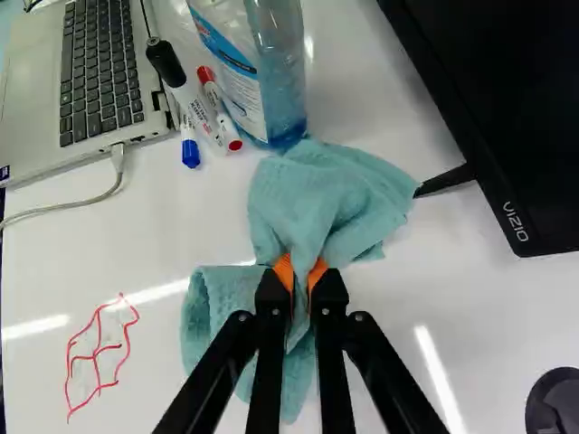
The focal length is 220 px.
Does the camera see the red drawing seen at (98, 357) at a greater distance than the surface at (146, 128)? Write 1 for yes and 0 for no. 0
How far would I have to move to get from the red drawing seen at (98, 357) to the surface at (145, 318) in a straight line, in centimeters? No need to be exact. Roughly 6 centimeters in a straight line.
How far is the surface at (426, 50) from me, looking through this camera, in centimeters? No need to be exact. 20 centimeters, roughly.
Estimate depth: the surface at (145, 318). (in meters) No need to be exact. 0.21 meters or so.
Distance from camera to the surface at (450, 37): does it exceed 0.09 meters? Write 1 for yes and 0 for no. 1
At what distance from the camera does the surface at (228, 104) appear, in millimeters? 212 millimeters from the camera.
